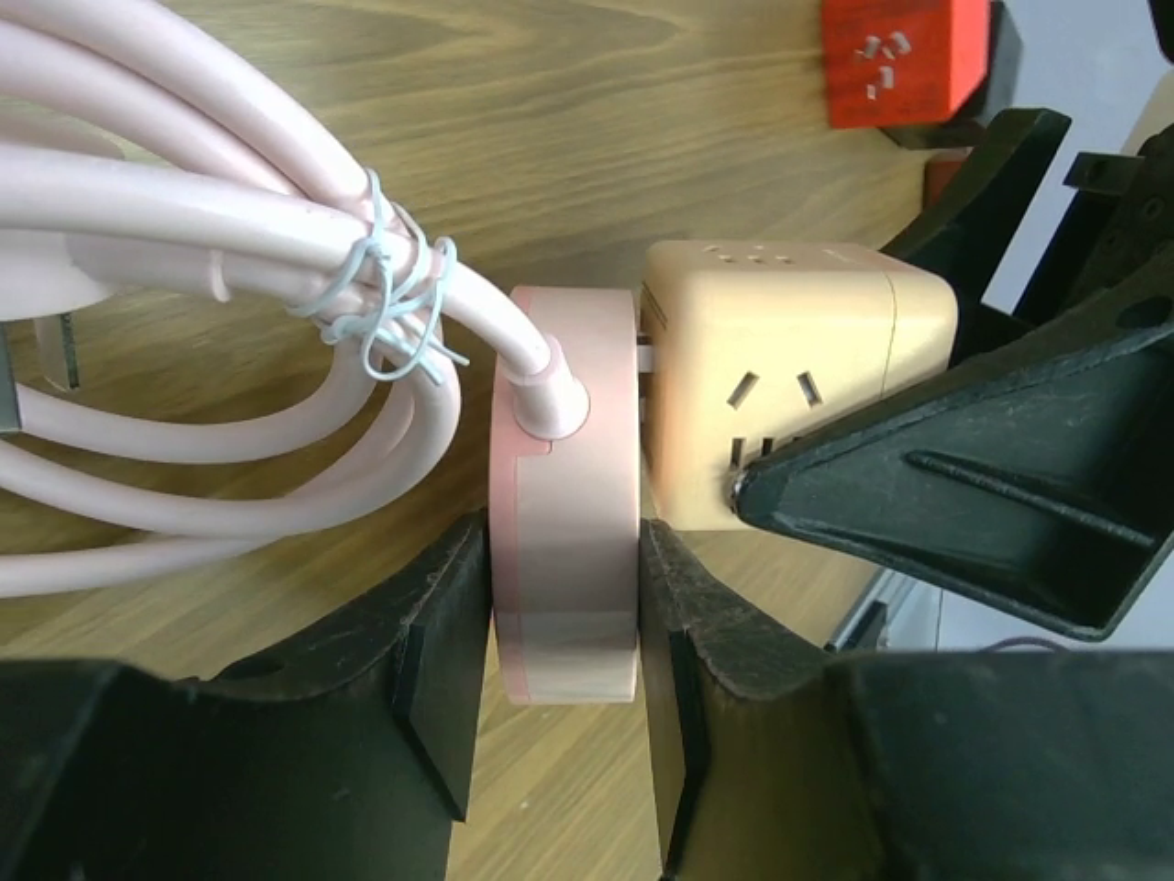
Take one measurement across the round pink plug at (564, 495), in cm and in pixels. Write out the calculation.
Real size ≈ 2.8 cm
Edge pixels: (488, 495), (639, 495)
Size in pixels = 639 − 488 = 151 px
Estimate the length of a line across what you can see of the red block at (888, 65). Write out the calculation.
Real size ≈ 7.9 cm
Edge pixels: (824, 65), (985, 65)
Size in pixels = 985 − 824 = 161 px
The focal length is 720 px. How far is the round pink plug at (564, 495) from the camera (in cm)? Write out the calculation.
Depth = focal length × real size ÷ size in pixels = 720 × 2.8 ÷ 151 = 13.4 cm
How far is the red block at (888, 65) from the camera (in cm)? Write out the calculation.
Depth = focal length × real size ÷ size in pixels = 720 × 7.9 ÷ 161 = 35.3 cm
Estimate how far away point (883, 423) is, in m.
0.14
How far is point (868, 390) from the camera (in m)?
0.14
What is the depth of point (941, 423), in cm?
13.7
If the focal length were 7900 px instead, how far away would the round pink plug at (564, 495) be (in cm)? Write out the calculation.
Depth = focal length × real size ÷ size in pixels = 7900 × 2.8 ÷ 151 = 146.5 cm
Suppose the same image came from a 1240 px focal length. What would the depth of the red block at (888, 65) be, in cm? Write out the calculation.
Depth = focal length × real size ÷ size in pixels = 1240 × 7.9 ÷ 161 = 60.8 cm
